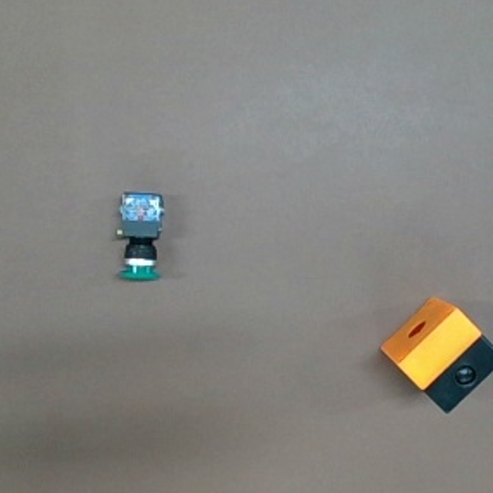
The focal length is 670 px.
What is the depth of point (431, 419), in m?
0.669
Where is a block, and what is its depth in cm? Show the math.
Pixel: (440, 347)
Opposite edges: (410, 319), (476, 385)
Apparent size = sqrt((476 - 410)^2 + (385 - 319)^2) = 93 px
Physical size ≈ 8.7 cm
Depth = focal length * physical size / apparent size = 670 * 8.7 / 93 = 62.7 cm
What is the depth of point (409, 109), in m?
0.618
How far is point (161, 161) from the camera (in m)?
0.621
